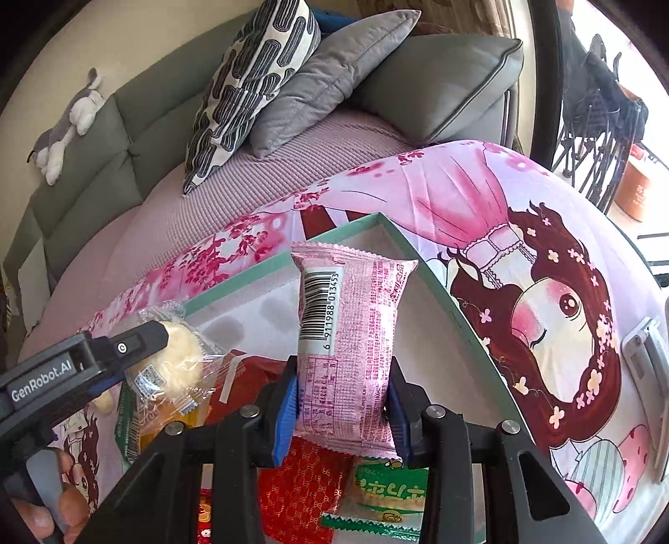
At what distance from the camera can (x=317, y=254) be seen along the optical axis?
118 mm

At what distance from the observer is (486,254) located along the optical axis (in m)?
0.185

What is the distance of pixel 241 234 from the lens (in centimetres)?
27.9

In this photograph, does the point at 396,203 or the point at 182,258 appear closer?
the point at 396,203

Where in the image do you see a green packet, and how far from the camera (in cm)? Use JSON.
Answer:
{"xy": [388, 485], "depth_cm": 10.0}

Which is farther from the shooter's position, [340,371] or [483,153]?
[483,153]

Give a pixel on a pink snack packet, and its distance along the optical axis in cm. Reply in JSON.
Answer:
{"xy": [349, 342], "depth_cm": 10.1}

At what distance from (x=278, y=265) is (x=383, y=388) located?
0.145 m

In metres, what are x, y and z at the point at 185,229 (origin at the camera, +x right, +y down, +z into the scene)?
(-0.249, -0.107, 0.354)

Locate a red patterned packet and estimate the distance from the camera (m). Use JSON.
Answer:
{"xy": [301, 490], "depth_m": 0.116}

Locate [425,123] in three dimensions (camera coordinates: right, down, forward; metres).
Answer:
(0.128, -0.255, 0.304)

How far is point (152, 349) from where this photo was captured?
119 mm

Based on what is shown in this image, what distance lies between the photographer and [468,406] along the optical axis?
12.9cm

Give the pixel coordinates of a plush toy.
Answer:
(67, 125)

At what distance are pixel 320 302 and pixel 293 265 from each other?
0.113 meters

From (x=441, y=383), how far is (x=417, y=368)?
1.9 centimetres

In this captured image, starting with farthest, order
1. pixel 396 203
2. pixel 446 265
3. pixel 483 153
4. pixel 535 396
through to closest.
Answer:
pixel 483 153
pixel 396 203
pixel 446 265
pixel 535 396

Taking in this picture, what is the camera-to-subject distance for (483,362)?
0.124 meters

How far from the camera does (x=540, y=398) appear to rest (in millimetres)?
115

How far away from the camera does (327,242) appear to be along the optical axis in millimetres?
206

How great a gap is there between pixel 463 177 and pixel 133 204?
1.037 meters
